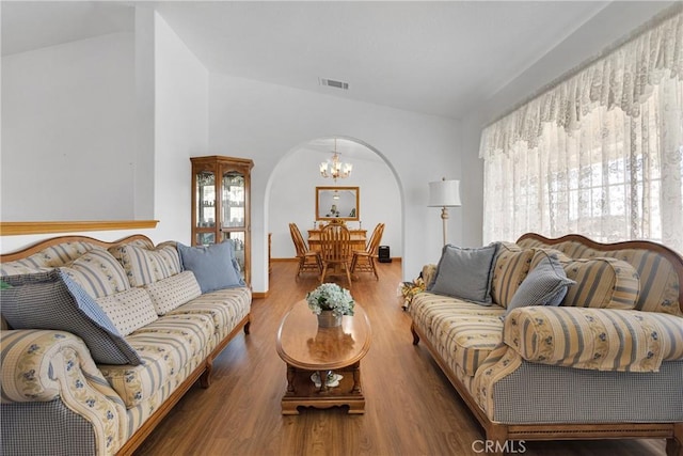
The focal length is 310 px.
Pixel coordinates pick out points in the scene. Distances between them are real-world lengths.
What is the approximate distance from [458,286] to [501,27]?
208 centimetres

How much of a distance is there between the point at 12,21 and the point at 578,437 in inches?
222

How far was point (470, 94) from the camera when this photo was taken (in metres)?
3.71

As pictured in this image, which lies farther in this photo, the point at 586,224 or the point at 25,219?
the point at 25,219

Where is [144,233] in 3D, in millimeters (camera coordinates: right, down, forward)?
(-1868, 51, 2934)

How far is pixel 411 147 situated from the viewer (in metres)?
4.49

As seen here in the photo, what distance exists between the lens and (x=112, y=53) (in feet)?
11.8

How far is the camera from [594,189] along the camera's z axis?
7.06 feet

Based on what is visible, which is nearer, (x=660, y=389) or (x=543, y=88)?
(x=660, y=389)

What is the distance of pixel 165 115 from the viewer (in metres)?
3.21

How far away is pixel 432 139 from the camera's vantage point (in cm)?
450

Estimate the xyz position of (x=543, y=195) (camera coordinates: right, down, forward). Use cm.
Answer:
(176, -28, 269)

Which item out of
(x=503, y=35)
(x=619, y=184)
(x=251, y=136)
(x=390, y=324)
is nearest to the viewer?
(x=619, y=184)

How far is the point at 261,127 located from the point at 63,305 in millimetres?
3637

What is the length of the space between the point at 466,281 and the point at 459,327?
0.74 meters

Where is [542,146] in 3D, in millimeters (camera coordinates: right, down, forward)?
(1753, -707, 2695)

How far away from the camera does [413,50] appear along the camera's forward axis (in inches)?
117

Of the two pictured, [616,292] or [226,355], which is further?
[226,355]

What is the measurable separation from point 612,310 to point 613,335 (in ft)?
0.56

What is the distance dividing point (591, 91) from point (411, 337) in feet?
7.72

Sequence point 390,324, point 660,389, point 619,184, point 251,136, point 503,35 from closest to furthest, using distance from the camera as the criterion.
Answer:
point 660,389 < point 619,184 < point 503,35 < point 390,324 < point 251,136

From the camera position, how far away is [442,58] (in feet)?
9.93

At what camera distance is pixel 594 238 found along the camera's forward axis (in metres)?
2.17
